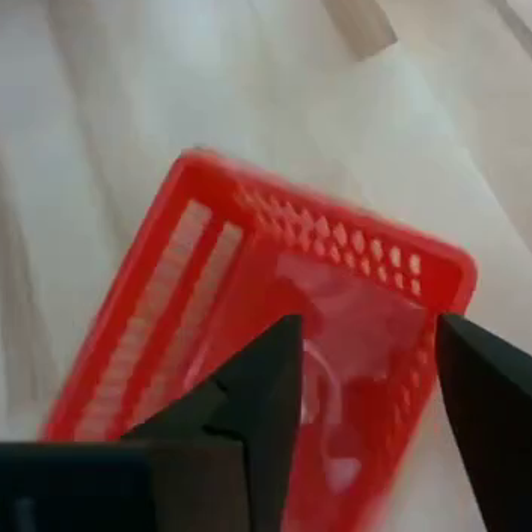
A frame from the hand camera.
Give the along-axis distance from the fingertip plane to the red basket at (252, 252). A rough figure will do. Say it as you would aloud.
twelve centimetres
To get my fingers lined up with the red basket at (252, 252), which way and how far do I move sideways? A rough figure will do. Say it as you would aloud.
left five centimetres
